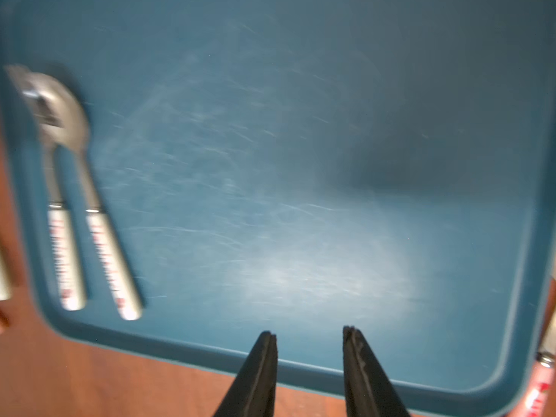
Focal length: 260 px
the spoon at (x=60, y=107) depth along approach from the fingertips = 12.9 cm
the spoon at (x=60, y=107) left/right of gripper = Left
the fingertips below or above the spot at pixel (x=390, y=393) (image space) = Above
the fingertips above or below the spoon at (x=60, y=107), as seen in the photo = Below
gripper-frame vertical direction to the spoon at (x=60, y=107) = Up
